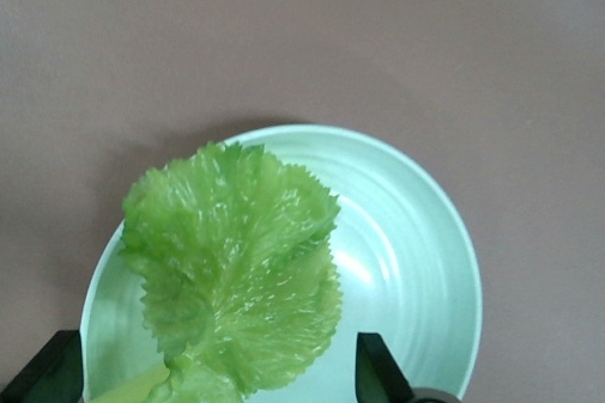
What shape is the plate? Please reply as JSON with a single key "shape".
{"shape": "round"}
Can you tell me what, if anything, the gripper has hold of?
Nothing, as far as can be seen
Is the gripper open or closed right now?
It's open
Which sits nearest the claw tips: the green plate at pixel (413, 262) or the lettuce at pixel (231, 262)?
lettuce
